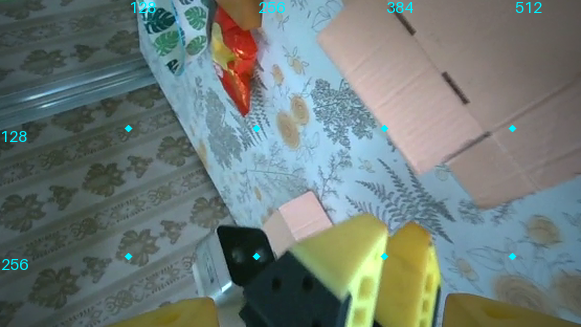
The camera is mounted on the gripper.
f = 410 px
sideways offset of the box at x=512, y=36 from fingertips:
right 0.084 m
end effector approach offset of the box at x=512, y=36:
0.120 m
